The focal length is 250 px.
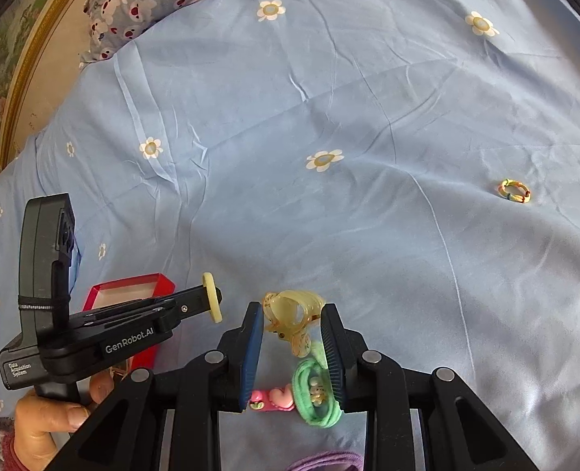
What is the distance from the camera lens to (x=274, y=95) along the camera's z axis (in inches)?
13.34

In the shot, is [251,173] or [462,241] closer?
[462,241]

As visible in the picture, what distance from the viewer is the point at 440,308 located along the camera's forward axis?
0.13 m

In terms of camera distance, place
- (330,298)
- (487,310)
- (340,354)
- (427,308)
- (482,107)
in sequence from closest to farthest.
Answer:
(340,354)
(487,310)
(427,308)
(330,298)
(482,107)

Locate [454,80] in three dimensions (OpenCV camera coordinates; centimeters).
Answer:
(20.9, -20.0, 22.2)

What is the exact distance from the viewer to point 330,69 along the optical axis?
299 mm

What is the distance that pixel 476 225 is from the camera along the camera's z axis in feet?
0.47

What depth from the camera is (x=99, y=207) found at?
1.653 feet

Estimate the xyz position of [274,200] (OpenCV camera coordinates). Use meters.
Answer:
(-0.017, -0.039, 0.277)

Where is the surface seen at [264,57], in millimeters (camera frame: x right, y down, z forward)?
(-39, -283, 323)

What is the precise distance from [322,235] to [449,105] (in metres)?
0.23

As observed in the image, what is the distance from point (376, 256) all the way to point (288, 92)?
0.29 metres

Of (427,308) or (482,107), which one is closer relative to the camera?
(427,308)

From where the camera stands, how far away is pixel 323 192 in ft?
0.81

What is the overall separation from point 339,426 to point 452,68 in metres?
0.40

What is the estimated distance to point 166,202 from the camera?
426mm

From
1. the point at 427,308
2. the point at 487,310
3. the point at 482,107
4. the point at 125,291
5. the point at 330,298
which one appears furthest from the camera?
the point at 125,291

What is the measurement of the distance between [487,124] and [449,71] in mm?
95

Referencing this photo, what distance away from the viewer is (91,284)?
46.5 centimetres

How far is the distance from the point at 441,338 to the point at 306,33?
0.41 m

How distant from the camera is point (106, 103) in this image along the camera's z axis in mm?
369

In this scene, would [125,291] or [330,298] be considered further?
[125,291]

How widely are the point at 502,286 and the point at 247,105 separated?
1.292ft
